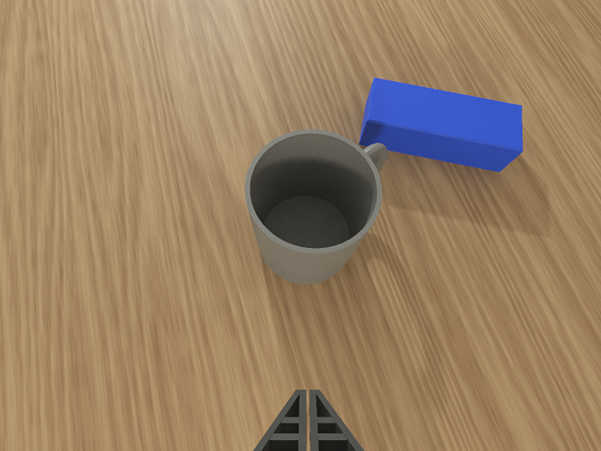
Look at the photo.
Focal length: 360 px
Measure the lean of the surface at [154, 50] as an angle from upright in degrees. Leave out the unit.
90
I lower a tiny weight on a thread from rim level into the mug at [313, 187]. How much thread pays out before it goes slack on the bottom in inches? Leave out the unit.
3
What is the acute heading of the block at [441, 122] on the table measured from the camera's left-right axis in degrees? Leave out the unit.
11
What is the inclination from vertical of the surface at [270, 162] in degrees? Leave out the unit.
0
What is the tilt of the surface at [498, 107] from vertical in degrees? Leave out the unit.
90
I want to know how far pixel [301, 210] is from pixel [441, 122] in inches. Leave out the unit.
5
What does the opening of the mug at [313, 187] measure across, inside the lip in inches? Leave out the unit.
3
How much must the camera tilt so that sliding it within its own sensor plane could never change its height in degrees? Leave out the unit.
21
